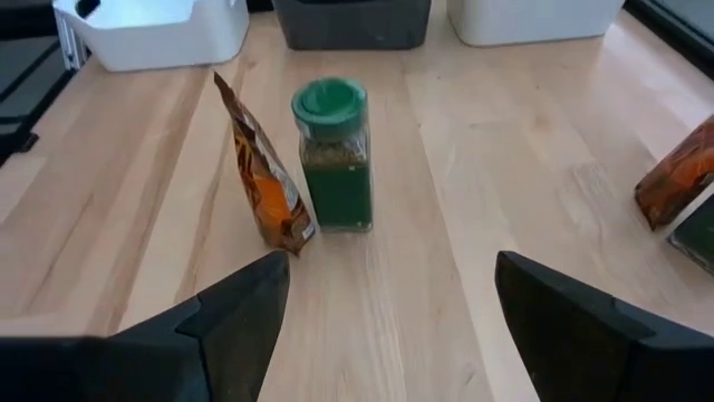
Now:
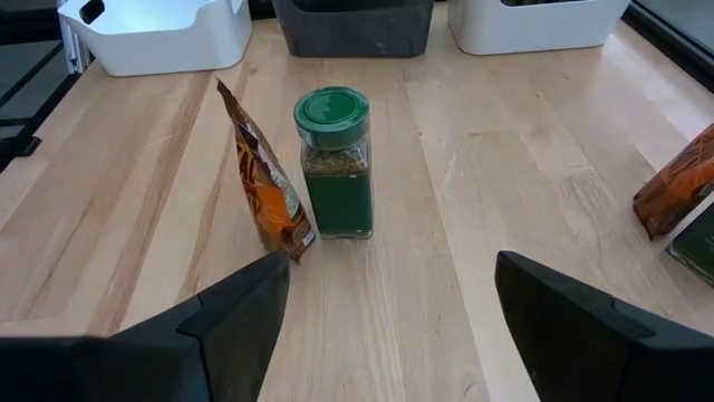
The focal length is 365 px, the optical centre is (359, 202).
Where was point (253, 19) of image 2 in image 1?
[251, 12]
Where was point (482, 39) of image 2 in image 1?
[482, 30]
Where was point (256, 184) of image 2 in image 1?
[254, 178]
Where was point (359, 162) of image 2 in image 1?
[358, 154]
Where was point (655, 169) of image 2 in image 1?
[656, 158]
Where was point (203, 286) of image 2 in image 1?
[203, 283]
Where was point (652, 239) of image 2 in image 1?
[653, 229]
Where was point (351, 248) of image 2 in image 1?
[351, 241]
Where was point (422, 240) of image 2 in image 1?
[422, 232]
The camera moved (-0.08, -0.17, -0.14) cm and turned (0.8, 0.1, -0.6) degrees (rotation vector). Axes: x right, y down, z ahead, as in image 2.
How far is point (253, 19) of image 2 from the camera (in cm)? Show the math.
In image 1: (251, 12)
Lens distortion: small
With the camera's turn undone = (251, 12) rotated by (-0.8, -0.1, 0.6) degrees = (253, 17)
Shift in y = 17 - 19 = -2 px, too small to triangulate
Depth ≈ 55.3 cm
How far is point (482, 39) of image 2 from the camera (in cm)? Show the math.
In image 1: (482, 30)
Lens distortion: small
With the camera's turn undone = (482, 30) rotated by (-0.8, -0.1, 0.6) degrees = (482, 38)
Shift in y = 38 - 39 = -1 px, too small to triangulate
Depth ≈ 42.5 cm
